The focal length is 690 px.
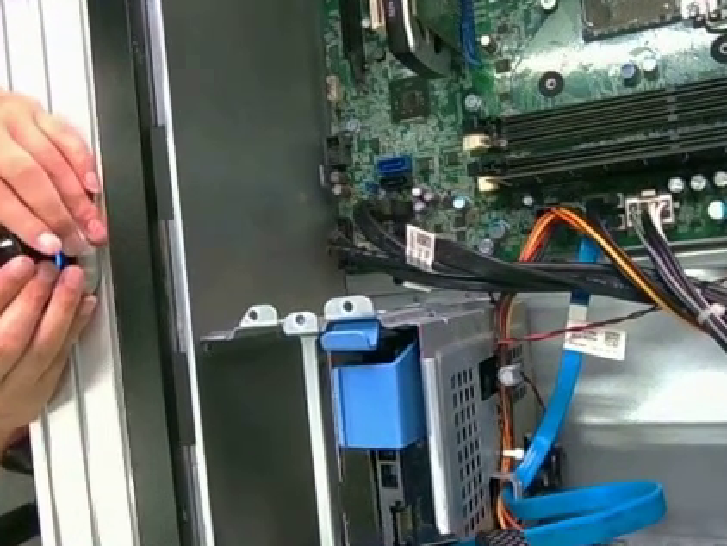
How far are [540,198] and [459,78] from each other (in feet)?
0.25

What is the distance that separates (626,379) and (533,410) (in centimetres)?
5.3

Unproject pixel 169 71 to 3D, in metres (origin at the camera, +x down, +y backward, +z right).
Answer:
(-0.068, -0.236, -0.066)

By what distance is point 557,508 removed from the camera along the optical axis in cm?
22.9

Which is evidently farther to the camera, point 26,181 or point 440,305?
point 26,181

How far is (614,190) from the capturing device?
304mm

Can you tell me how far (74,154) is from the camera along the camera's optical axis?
473 mm

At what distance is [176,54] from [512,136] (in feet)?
0.52

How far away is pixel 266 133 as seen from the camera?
30.6cm

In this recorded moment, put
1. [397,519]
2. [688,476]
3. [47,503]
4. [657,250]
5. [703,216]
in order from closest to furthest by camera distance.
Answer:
[397,519]
[657,250]
[703,216]
[688,476]
[47,503]

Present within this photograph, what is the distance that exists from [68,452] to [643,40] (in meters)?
0.46

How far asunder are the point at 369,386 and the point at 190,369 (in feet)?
0.21

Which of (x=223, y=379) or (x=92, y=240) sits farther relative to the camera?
(x=92, y=240)

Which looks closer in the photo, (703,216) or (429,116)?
(703,216)

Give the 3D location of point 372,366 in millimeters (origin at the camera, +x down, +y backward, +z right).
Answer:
(29, -212, 3)

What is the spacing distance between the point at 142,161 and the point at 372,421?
114 millimetres

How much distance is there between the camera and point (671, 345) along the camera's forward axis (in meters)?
0.32

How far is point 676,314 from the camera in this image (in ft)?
0.83

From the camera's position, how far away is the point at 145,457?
9.14 inches

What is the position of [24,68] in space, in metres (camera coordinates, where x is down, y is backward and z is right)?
(-0.150, -0.514, -0.249)

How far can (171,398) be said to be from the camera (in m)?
0.23

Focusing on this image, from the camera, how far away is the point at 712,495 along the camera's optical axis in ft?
1.02

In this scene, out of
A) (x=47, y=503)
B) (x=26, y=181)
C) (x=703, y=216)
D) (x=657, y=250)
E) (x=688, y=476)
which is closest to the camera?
(x=657, y=250)
